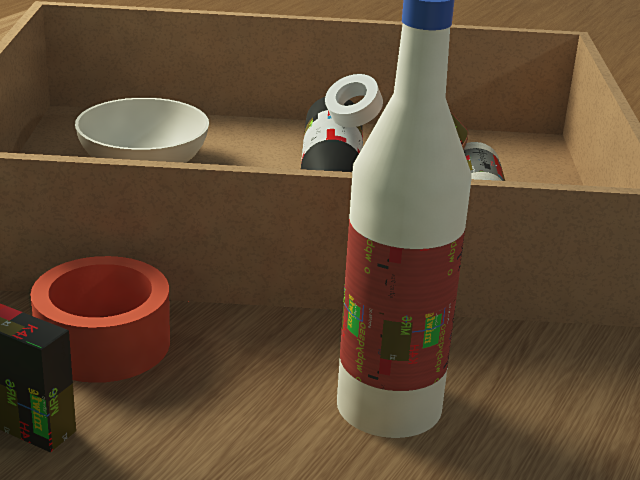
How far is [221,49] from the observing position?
1.206 meters

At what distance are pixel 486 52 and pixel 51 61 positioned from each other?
47.9 centimetres

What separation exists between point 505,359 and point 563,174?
1.165ft

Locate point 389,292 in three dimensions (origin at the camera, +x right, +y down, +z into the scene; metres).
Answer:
(0.045, 0.034, 0.706)

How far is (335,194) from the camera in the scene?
33.53 inches

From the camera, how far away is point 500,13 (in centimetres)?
409.0

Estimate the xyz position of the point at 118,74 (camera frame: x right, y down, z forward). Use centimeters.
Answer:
(-22.4, -18.4, 122.3)

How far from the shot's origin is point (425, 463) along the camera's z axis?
0.739 meters

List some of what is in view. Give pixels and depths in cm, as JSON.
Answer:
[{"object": "bowl", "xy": [142, 130], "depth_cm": 115.5}]

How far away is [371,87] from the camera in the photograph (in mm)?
1071

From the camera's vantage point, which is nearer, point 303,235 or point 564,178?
point 303,235

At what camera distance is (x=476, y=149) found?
106.0cm

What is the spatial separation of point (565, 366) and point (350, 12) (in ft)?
10.819

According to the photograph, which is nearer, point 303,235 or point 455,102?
point 303,235

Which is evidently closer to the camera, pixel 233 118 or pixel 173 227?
pixel 173 227

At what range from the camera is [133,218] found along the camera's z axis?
867mm

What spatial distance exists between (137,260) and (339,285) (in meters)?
0.163

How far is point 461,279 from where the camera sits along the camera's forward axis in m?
0.885
